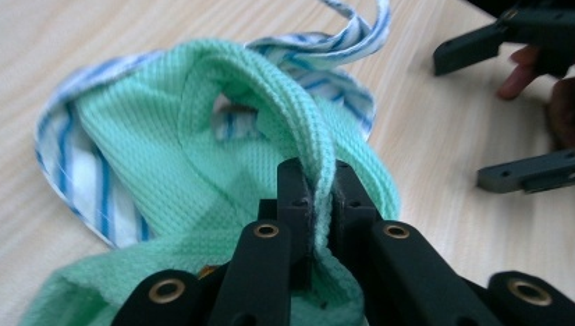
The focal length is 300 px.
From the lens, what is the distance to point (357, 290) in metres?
0.075

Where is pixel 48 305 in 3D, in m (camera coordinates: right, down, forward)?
(-0.064, 0.038, 0.080)

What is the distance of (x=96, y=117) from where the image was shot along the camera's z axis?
0.348 feet

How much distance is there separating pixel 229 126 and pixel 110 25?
9.1 centimetres

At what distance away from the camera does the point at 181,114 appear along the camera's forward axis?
0.400 ft

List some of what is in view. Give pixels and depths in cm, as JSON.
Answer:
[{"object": "green cloth", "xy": [297, 137], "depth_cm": 10.4}]

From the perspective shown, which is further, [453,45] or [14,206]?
[453,45]

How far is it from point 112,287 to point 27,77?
0.370 feet

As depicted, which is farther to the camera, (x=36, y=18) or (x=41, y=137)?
(x=36, y=18)

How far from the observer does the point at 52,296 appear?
0.264 feet

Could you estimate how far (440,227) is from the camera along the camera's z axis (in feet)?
0.506

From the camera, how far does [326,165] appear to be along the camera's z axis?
0.314 feet

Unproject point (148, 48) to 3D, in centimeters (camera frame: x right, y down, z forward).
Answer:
(-7.4, -6.1, 15.9)

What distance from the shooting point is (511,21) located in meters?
0.182

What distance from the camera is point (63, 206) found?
0.355 ft

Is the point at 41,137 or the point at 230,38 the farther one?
the point at 230,38

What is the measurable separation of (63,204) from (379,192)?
116 millimetres

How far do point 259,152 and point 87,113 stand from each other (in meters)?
0.065
